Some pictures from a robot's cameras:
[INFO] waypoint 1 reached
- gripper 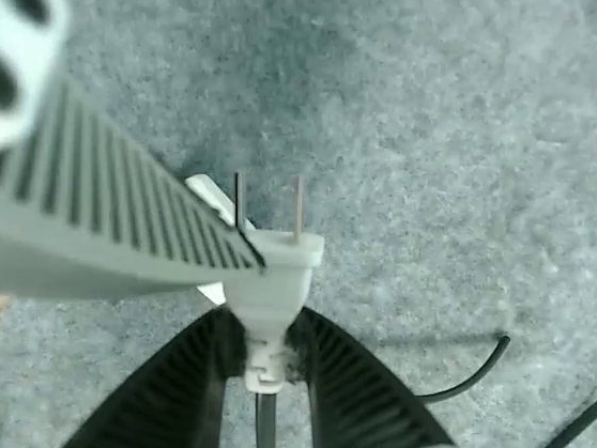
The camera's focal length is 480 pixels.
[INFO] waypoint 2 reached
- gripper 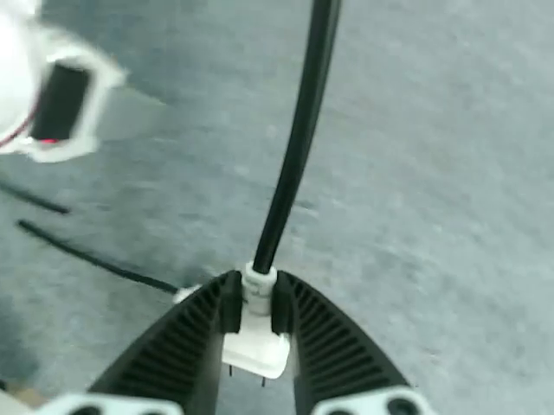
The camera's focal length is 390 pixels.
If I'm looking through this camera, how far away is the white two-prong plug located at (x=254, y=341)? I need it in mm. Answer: ~131 millimeters.
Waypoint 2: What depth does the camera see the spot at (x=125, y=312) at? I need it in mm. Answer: ~285 millimeters.
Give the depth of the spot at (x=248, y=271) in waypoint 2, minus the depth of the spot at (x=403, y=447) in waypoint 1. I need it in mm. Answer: 42 millimeters.
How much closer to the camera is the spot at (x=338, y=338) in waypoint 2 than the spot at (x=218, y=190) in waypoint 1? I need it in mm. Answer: 95 millimeters.
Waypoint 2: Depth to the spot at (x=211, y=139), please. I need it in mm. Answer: ~285 millimeters.
